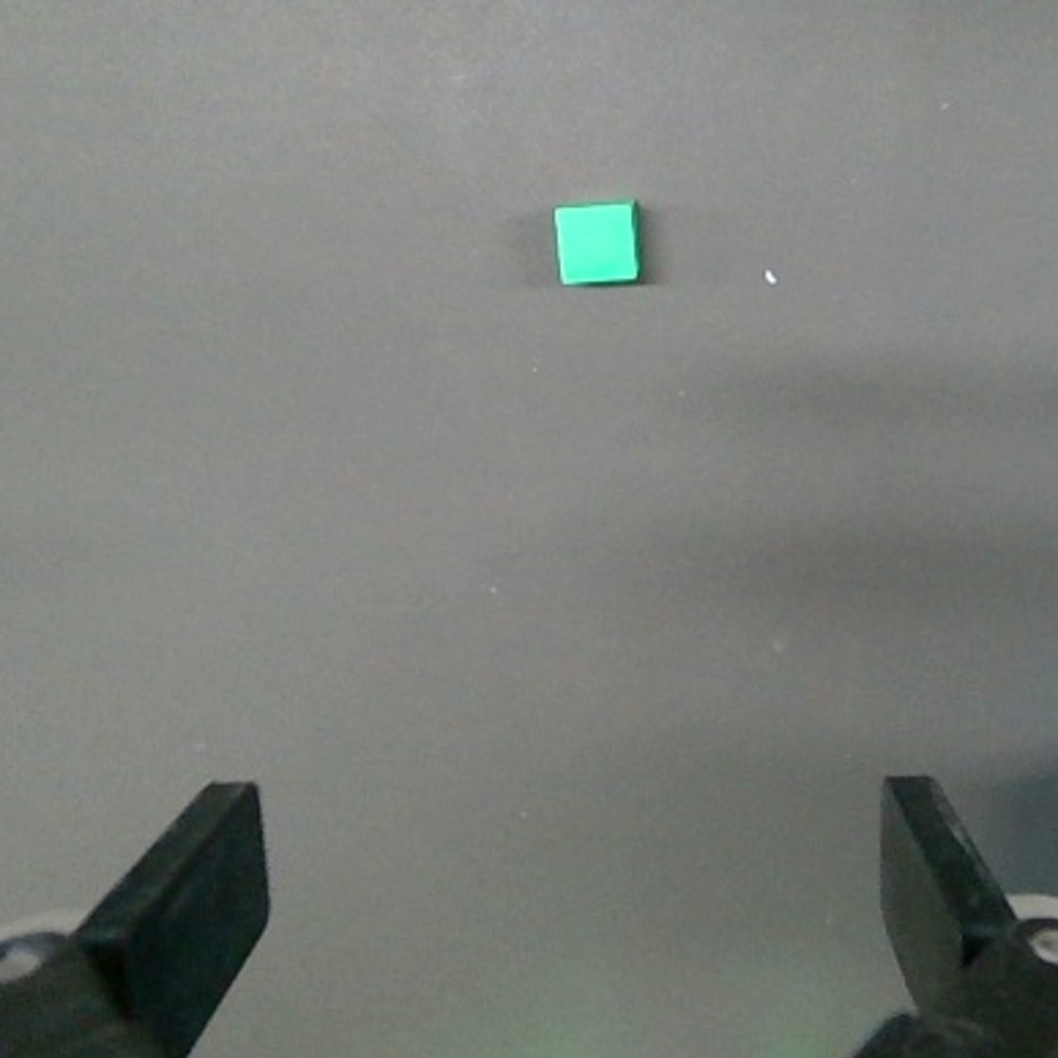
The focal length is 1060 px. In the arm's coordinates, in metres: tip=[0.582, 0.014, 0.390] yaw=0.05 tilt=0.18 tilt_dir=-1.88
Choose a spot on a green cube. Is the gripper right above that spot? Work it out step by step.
Green cube: pixel (594, 233)
Going straight down, the gripper lands at: (669, 379)
Offset right in the picture ≈ -0.033 m
Offset up in the picture ≈ 0.074 m
Picture right, in the arm's axes = (cos(yaw), sin(yaw)) = (cos(0.05), sin(0.05)) = (0.999, 0.050)
Picture up, in the arm's axes = (-sin(yaw), cos(yaw)) = (-0.050, 0.999)
Move = offset right × picture right + offset up × picture up = -0.033 × (0.999, 0.050) + 0.074 × (-0.050, 0.999) = (-0.037, 0.072) m
New position = tip + move = (0.582, 0.014) + (-0.037, 0.072) = (0.545, 0.086) m
Length of the move = √((-0.037)² + 0.072²) = 0.081 m
Lined up (within 0.02 m)? 0.081 ≥ 0.02, so no
